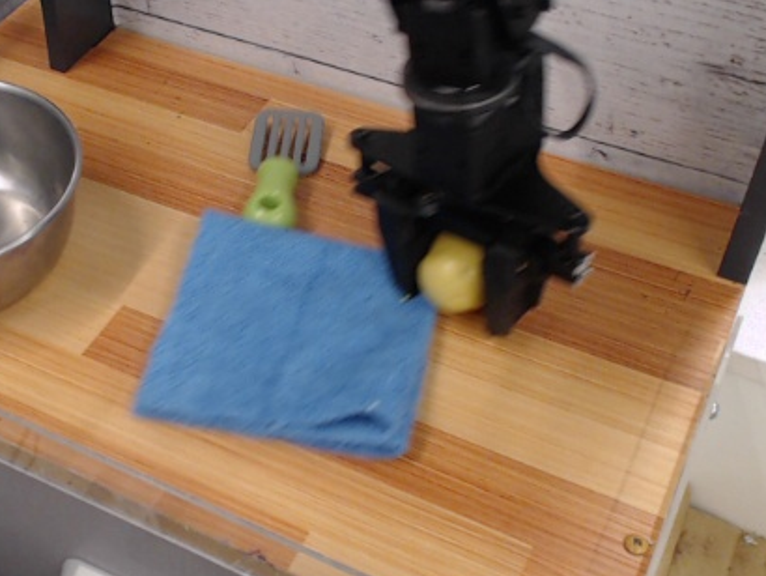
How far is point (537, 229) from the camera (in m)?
0.412
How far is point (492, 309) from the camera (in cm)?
43.9
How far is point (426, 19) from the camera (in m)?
0.369
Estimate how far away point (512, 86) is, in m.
0.384
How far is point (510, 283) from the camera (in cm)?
41.9
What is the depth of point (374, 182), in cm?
45.6
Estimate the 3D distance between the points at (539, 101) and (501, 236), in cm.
5.1
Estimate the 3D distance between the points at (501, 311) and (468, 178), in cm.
6.0
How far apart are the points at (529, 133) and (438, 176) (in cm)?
3.8
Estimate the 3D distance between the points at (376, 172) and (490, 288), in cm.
6.8
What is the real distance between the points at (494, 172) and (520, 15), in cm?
6.5
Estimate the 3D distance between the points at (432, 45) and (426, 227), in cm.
10.4
